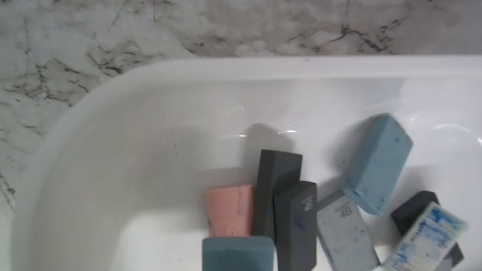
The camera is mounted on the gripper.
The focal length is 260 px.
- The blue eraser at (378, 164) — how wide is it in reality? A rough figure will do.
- 1 inch.
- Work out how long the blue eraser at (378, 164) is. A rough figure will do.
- 2 inches.
